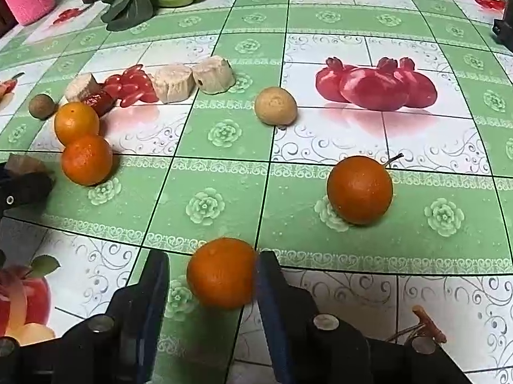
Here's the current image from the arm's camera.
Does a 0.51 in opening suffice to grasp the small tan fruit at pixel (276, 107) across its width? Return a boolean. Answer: False
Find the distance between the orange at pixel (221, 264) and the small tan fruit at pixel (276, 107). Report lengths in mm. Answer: It comes to 101 mm.
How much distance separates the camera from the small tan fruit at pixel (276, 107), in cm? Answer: It's about 19 cm away.
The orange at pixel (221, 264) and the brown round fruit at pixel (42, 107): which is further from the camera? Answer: The brown round fruit is further.
